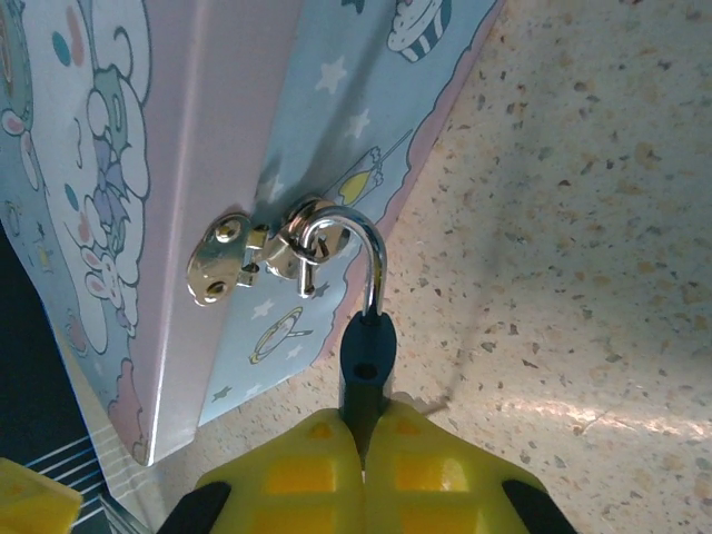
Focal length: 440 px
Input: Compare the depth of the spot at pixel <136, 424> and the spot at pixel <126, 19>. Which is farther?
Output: The spot at pixel <136, 424>
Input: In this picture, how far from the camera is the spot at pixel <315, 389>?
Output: 18.8 centimeters
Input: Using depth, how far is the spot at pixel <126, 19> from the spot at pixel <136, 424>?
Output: 9.9 centimeters
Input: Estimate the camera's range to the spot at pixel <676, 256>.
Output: 8.8 centimeters
